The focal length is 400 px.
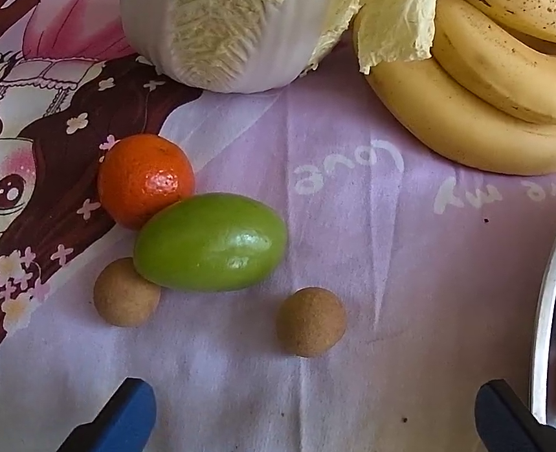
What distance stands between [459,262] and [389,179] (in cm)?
5.1

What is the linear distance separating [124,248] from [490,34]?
0.616 feet

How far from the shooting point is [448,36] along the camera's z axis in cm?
14.9

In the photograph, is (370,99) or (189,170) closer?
(189,170)

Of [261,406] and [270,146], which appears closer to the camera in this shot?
[261,406]

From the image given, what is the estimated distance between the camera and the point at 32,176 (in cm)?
17.2

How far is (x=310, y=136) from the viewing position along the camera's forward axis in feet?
0.610

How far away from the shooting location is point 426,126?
0.177 m

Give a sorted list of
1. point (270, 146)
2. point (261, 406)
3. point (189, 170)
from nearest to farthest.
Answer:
point (261, 406)
point (189, 170)
point (270, 146)

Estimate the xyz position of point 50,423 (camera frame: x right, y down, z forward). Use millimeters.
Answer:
(-94, 75, 126)

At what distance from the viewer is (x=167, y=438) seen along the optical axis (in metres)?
0.128

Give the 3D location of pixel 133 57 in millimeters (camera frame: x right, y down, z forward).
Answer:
(-89, -104, 216)

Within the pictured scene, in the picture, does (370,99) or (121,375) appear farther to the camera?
(370,99)

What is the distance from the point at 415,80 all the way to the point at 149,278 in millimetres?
141

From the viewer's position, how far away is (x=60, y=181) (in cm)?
17.3

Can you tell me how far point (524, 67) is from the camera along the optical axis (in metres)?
0.148

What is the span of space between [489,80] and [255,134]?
0.369ft

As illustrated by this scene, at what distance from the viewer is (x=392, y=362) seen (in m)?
0.145

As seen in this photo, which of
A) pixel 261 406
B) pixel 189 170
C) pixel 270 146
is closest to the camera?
pixel 261 406

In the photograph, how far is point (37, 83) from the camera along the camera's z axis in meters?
0.194

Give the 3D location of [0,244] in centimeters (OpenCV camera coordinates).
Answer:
(-13.4, 0.5, 15.8)

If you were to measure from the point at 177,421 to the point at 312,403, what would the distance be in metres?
0.052

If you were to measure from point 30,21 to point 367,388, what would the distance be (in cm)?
32.4
